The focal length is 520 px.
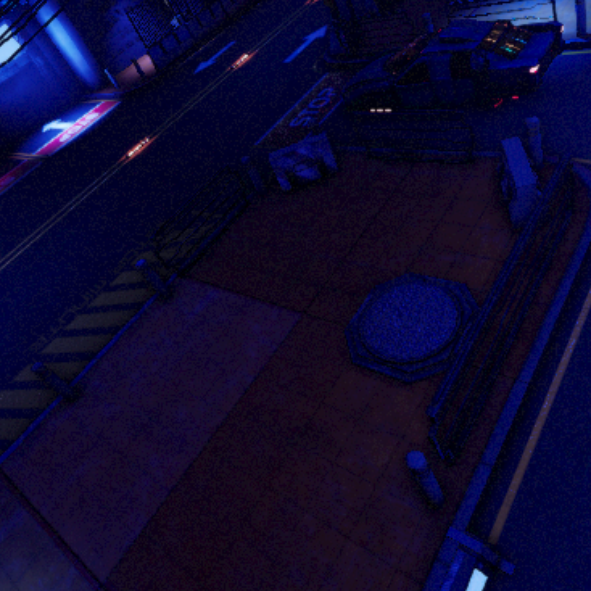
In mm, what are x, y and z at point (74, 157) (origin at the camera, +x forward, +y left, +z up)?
(21114, 9033, 5771)

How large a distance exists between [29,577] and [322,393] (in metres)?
5.04

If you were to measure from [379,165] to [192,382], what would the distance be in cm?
637

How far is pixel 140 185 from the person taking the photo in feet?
54.4

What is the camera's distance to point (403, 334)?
26.5 ft

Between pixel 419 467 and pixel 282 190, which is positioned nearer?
pixel 419 467

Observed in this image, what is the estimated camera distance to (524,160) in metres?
8.49

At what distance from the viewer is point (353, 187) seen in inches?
453

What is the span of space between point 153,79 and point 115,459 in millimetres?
20384

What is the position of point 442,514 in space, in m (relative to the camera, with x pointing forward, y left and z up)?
(6.25, -1.75, -2.56)

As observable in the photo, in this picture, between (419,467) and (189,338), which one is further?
(189,338)

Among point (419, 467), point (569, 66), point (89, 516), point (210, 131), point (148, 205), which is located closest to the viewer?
point (419, 467)

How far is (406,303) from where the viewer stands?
847cm

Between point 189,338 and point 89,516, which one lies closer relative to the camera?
point 89,516

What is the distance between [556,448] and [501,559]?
149 cm

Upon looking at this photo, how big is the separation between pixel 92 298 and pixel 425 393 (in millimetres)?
9000

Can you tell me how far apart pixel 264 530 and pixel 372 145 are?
928 centimetres

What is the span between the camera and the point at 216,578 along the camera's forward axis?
22.5 feet

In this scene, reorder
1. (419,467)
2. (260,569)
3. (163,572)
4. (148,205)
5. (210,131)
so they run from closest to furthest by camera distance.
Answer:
(419,467) → (260,569) → (163,572) → (148,205) → (210,131)

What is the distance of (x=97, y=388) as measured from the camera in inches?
405

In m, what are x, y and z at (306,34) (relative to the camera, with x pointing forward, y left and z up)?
(20.62, -0.50, 10.87)

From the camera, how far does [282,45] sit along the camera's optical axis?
20809 mm

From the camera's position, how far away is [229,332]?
389 inches
